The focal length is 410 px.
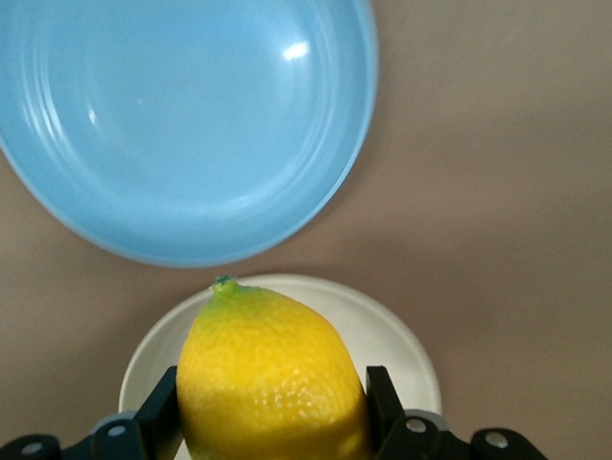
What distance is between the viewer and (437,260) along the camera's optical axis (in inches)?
9.91

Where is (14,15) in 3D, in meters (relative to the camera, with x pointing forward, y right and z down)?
(0.200, -0.143, -0.105)

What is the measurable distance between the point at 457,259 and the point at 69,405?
0.883ft

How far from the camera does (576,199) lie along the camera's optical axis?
0.800ft

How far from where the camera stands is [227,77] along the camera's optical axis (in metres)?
0.217

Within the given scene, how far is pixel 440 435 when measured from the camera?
0.353 ft

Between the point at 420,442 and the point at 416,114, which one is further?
the point at 416,114

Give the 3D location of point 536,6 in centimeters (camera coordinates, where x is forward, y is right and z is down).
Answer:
(21.8, 12.3, -11.9)

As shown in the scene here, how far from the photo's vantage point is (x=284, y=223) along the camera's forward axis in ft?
0.731

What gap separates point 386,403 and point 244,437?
0.043 metres

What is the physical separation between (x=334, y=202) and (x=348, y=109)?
54mm

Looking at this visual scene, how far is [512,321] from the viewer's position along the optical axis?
26.3 cm

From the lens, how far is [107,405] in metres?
0.271

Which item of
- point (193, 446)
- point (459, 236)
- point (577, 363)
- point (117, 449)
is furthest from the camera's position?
point (577, 363)

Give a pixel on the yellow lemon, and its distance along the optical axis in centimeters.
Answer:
(271,387), 11.6 centimeters

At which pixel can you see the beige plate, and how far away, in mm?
[388,339], 245 mm

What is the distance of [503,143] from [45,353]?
310mm

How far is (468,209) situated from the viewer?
244 mm

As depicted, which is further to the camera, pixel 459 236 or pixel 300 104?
pixel 459 236
